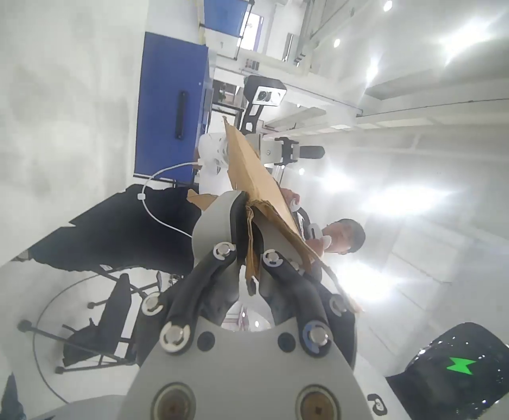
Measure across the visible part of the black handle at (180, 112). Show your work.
Physical size ≈ 13.5 cm
Opposite edges: (178, 138), (183, 91)
Size in the image = √((183 - 178)² + (138 - 91)²) = 47 px
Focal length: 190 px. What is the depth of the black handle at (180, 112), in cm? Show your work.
Depth = focal length × physical size / size in the image = 190 × 13.5 / 47 = 54.6 cm
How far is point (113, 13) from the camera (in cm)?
28.8
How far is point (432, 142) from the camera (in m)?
4.02
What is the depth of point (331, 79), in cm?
552.7
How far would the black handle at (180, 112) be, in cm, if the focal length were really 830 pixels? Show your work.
Depth = focal length × physical size / size in the image = 830 × 13.5 / 47 = 238.4 cm
